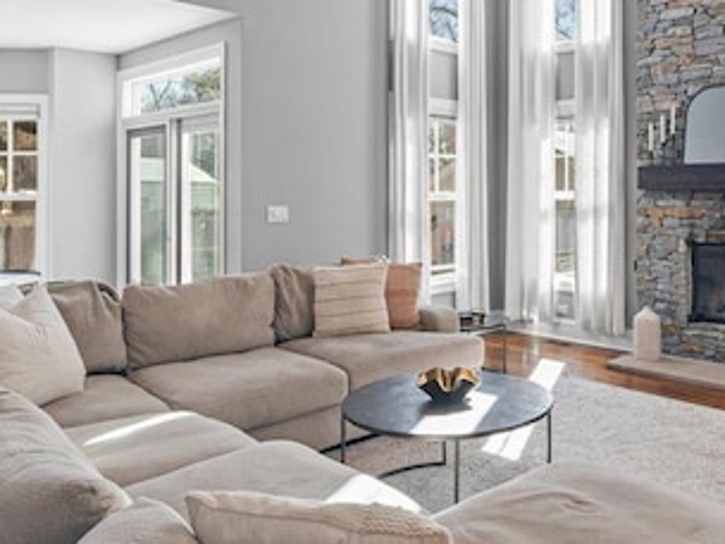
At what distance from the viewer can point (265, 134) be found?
17.4 feet

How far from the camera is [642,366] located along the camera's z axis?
488 centimetres

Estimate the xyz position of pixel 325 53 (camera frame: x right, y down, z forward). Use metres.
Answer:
(-0.26, -1.62, 5.54)

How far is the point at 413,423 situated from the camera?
267 cm

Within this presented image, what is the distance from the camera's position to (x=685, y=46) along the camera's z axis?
16.1ft

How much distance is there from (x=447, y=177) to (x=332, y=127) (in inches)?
54.4

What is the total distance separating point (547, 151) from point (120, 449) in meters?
4.50

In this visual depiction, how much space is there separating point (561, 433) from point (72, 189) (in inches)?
181

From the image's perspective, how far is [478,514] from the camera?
1763 millimetres

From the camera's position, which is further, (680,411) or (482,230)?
(482,230)

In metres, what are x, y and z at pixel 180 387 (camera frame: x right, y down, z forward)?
(-0.71, 0.46, 3.29)

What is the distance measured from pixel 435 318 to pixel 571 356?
1732 mm

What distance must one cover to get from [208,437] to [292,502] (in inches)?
58.6

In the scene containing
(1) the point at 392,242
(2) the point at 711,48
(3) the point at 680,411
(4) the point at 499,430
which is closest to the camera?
(4) the point at 499,430

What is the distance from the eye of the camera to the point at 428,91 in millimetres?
6003

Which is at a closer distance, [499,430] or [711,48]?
[499,430]

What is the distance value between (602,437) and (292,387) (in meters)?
1.56

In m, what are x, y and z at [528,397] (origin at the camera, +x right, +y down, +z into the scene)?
(0.66, 0.49, 2.91)

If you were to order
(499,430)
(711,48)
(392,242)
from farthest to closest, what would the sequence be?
(392,242) → (711,48) → (499,430)

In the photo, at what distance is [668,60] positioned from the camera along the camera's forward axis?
5026 millimetres

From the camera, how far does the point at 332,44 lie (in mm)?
5574

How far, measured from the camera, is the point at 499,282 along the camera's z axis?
677cm

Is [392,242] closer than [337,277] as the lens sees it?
No
